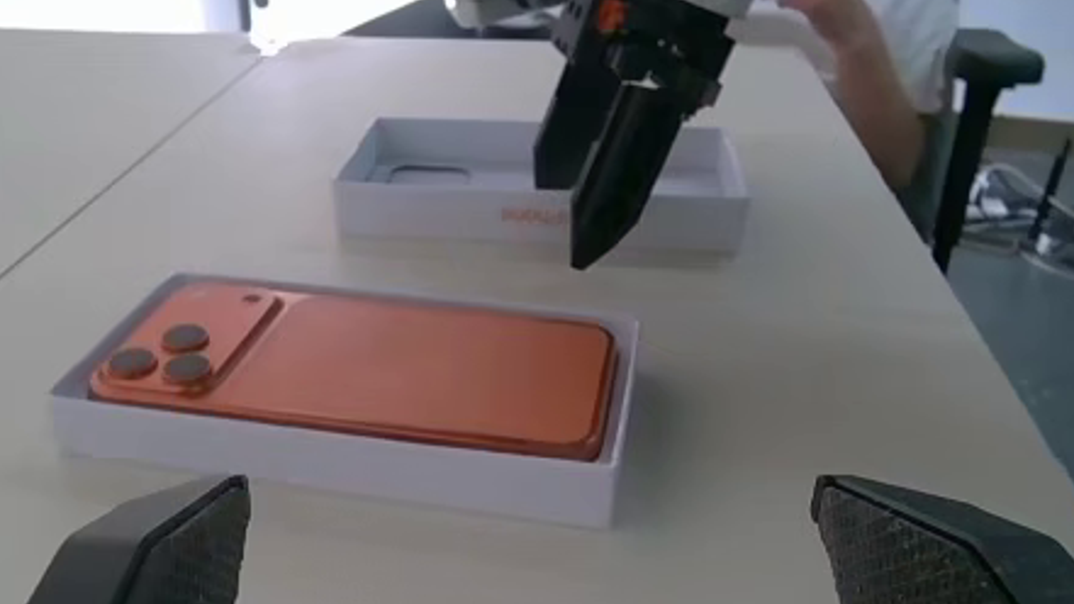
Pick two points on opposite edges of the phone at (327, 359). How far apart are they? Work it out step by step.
Real size: about 16.1 cm
Endpoints: (126, 336), (609, 393)
Apparent size = sqrt((609 - 126)^2 + (393 - 336)^2) = 486 px
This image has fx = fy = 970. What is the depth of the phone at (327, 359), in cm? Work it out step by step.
Depth = focal length * real size / apparent size = 970 * 16.1 / 486 = 32.1 cm
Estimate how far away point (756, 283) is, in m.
0.393
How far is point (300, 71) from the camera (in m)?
0.686
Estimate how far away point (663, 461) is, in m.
0.294
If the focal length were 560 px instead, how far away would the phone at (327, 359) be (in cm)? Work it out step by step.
Depth = focal length * real size / apparent size = 560 * 16.1 / 486 = 18.6 cm
